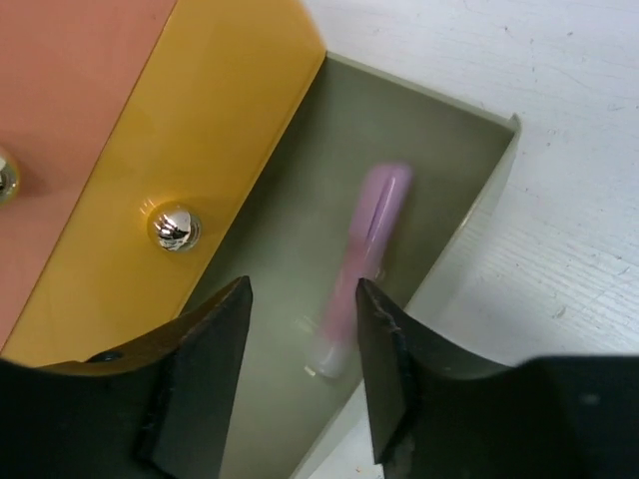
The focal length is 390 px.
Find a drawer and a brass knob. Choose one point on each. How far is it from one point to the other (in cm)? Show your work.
Drawer: at (230, 72), depth ≈ 15.8 cm
Brass knob: at (174, 227), depth ≈ 16.5 cm
Offset across the image ≈ 6.8 cm
Depth offset = 16.5 - 15.8 = 0.7 cm
Distance = sqrt(offset across the image^2 + depth offset^2) = sqrt(6.8^2 + 0.7^2) = 6.8 cm
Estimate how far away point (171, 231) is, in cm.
16.5
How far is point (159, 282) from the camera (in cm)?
18.7
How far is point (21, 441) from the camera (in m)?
0.042
